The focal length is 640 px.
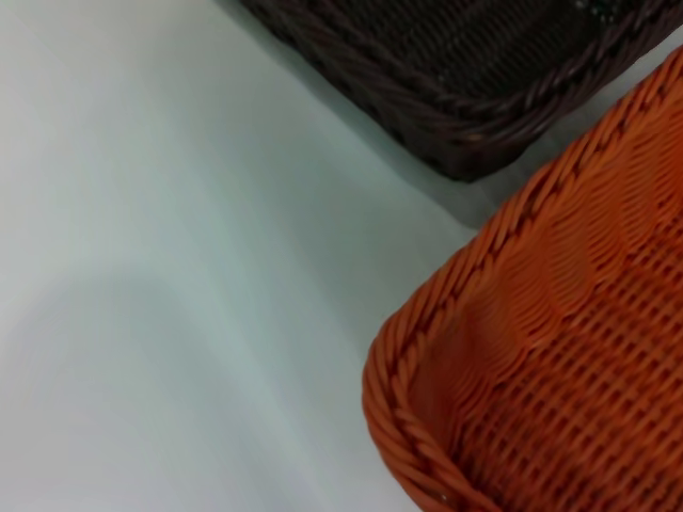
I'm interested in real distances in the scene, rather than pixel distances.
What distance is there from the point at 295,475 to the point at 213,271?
0.330 ft

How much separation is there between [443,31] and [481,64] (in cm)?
2.8

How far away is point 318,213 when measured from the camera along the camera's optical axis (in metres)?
0.32

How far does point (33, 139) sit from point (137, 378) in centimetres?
14.1

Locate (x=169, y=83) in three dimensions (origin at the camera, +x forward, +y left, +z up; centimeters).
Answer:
(35.2, 9.7, 9.4)

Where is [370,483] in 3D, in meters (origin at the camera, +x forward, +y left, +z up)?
(0.263, -0.009, -0.092)

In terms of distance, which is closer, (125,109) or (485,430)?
(485,430)

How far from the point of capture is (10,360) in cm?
28.6

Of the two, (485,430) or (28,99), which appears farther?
(28,99)

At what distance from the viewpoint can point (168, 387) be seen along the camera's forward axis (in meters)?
0.28

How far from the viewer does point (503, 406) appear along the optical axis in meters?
0.25

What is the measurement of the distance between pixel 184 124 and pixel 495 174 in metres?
0.16

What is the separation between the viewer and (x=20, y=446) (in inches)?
10.63

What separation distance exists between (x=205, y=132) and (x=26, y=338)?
132mm

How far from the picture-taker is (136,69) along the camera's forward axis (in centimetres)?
35.4

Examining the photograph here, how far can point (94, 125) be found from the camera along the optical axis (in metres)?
0.34

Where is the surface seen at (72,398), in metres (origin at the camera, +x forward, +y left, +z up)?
(0.279, 0.118, -0.060)

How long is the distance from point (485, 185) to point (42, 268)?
0.711 feet

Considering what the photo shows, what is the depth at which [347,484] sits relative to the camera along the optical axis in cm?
26.3

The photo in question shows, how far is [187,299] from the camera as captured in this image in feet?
0.98
